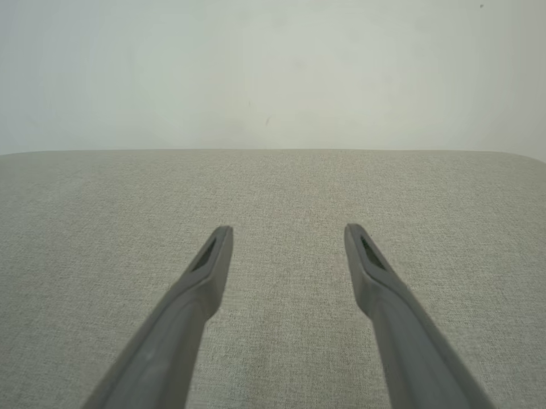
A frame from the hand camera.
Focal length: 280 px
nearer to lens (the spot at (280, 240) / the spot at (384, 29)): spot at (280, 240)
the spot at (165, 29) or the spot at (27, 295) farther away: spot at (165, 29)
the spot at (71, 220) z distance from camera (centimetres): 31.6
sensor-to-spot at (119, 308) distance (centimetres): 22.0
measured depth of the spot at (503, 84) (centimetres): 50.3
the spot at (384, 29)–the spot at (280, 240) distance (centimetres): 46.5
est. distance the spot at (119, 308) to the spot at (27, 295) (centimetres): 8.8
